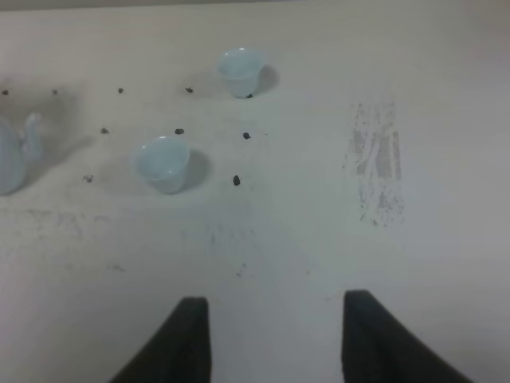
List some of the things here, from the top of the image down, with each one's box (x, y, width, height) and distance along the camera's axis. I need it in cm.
light blue cup: [218, 47, 46, 51]; 56.6 cm
light blue teapot: [0, 113, 43, 82]; 52.1 cm
light blue cup: [134, 136, 56, 58]; 48.6 cm

